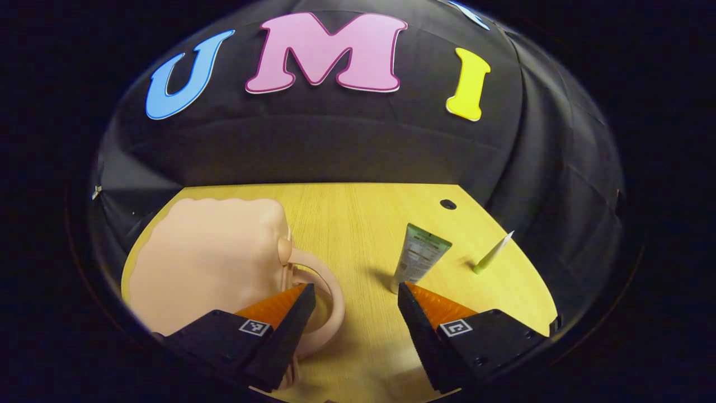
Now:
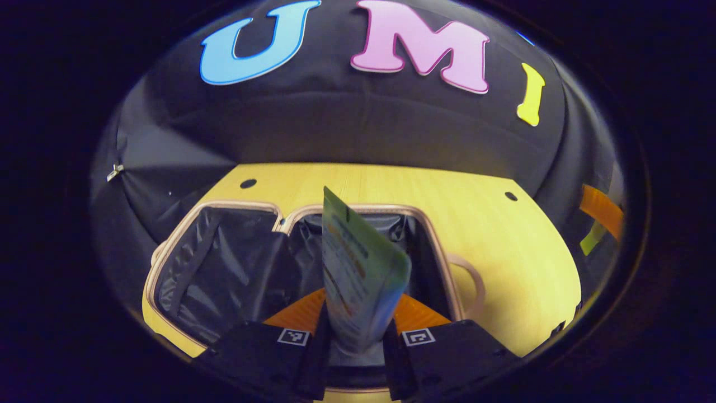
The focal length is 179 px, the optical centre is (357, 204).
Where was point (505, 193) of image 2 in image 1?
[441, 202]
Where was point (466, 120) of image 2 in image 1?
[380, 124]
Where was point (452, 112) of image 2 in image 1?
[359, 118]
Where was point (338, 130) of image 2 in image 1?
[250, 152]
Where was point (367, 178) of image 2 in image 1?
[280, 198]
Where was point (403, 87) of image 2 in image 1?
[299, 101]
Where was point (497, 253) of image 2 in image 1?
hidden
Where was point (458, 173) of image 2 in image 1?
[386, 184]
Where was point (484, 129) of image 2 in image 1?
[406, 131]
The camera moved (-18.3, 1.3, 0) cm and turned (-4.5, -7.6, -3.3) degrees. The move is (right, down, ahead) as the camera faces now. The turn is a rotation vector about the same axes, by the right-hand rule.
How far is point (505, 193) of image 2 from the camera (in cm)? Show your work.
In image 1: (441, 202)
Lens distortion: too large to triangulate
Depth ≈ 47.6 cm
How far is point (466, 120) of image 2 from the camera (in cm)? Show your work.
In image 1: (380, 124)
Lens distortion: too large to triangulate
Depth ≈ 38.2 cm
